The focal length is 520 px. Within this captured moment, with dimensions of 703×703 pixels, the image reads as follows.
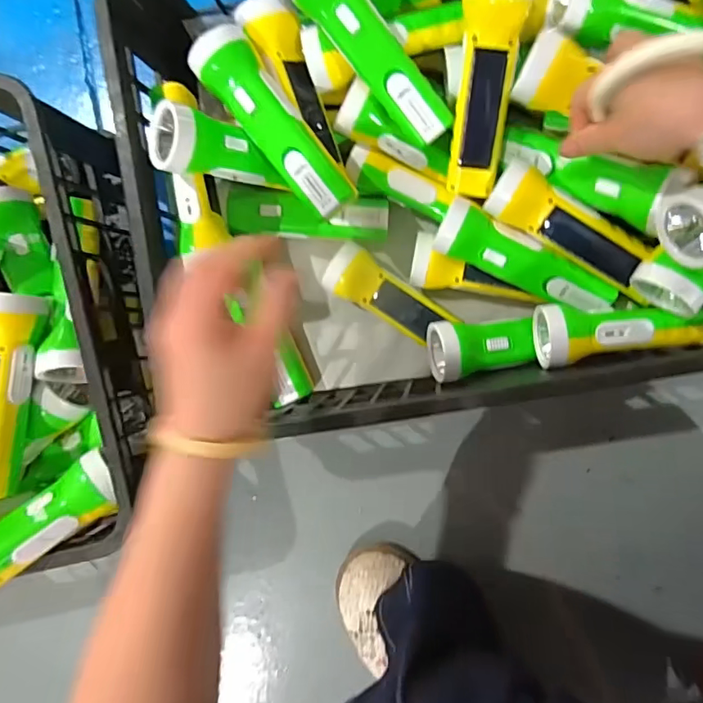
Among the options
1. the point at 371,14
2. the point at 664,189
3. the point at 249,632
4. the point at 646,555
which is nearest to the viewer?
the point at 664,189

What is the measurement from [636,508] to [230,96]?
1.784 feet

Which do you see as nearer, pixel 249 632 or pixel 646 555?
pixel 646 555

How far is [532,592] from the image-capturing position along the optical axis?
52.3 centimetres

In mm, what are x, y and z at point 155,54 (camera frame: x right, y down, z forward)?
(-173, -272, 480)

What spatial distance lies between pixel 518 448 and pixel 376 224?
0.895ft

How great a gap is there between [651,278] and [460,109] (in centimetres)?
20.6

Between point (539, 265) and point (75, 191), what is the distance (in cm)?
42.9

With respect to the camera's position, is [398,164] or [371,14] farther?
[398,164]

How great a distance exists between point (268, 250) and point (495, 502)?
14.63 inches

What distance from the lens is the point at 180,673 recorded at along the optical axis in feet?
1.010

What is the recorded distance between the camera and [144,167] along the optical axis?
0.446 meters

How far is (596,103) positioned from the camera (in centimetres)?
32.8

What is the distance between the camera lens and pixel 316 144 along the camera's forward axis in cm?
42.9

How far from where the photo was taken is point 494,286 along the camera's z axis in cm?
48.6

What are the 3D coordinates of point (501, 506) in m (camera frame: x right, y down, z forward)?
(0.160, 0.161, 0.533)

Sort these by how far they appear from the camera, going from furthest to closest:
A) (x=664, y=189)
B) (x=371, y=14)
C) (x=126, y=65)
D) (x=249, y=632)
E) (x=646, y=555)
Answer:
(x=249, y=632)
(x=646, y=555)
(x=126, y=65)
(x=371, y=14)
(x=664, y=189)

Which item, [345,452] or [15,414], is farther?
[345,452]

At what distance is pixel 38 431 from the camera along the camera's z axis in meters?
0.485

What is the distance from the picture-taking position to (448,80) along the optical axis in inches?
16.72

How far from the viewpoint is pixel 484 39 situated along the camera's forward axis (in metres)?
0.376

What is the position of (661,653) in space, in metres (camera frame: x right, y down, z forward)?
(0.321, 0.309, 0.511)

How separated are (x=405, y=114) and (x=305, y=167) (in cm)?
9.4
